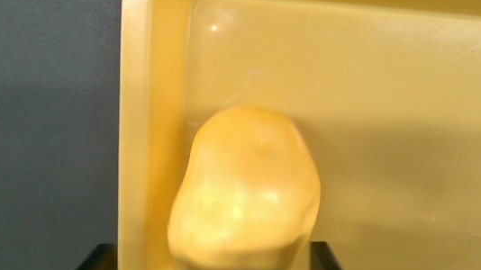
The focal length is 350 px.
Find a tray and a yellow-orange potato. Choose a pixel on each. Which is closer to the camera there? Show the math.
Tray: at (413, 77), depth ≈ 17.9 cm
Yellow-orange potato: at (247, 186), depth ≈ 14.9 cm
Compare the depths: 14.9 < 17.9
Closer to the camera: yellow-orange potato
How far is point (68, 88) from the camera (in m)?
0.194
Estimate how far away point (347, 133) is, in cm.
18.7
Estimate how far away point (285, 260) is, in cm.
17.0
